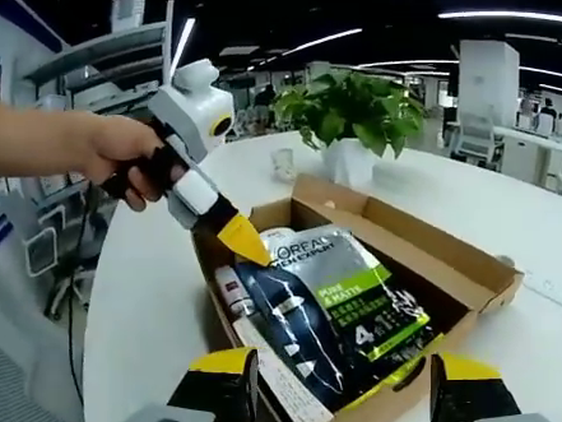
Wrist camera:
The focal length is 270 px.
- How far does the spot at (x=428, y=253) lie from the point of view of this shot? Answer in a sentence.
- In this image, the depth of the spot at (x=428, y=253) is roughly 1.1 feet.
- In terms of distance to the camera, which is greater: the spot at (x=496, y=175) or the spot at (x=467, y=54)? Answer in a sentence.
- As for the spot at (x=496, y=175) and the spot at (x=467, y=54), the farther away is the spot at (x=467, y=54).
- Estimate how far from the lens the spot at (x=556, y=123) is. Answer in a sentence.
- The spot at (x=556, y=123) is at a depth of 9.5 feet.
